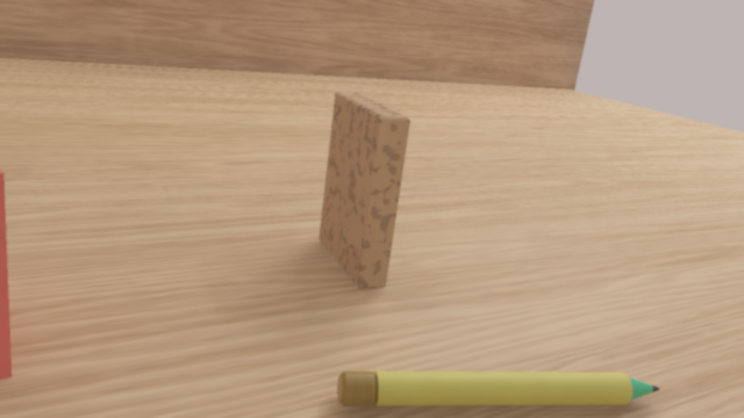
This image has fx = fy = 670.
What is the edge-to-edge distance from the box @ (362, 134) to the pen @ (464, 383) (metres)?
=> 0.066
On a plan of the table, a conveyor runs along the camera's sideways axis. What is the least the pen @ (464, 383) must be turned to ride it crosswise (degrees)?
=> 76
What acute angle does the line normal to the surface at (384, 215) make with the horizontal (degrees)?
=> 0
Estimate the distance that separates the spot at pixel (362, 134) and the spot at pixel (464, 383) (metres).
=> 0.102
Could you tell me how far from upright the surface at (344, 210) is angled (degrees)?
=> 0
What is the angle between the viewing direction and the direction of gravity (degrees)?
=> 72
